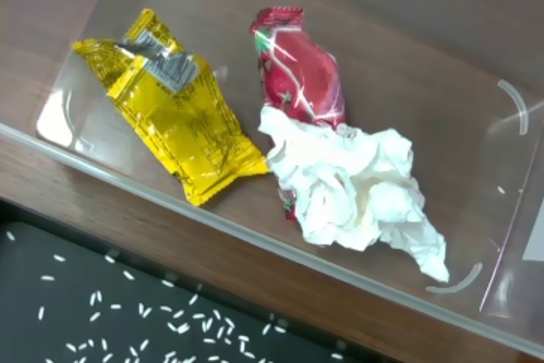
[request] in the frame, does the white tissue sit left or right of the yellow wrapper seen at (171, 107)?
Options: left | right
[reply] right
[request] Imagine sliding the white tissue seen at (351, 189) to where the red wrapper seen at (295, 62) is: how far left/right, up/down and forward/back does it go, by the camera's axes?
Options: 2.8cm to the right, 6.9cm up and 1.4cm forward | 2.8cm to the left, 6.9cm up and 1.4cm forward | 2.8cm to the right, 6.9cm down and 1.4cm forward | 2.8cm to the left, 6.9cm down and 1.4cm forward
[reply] 2.8cm to the left, 6.9cm up and 1.4cm forward
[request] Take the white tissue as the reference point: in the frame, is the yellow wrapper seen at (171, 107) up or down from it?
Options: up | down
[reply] up
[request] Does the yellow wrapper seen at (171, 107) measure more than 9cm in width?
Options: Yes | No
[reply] No
